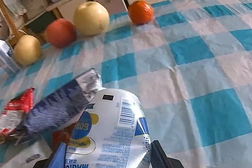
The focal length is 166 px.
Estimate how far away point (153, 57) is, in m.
0.23
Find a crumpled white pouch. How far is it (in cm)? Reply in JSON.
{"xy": [111, 153], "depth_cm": 10.2}
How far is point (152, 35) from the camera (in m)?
0.26
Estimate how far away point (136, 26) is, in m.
0.30
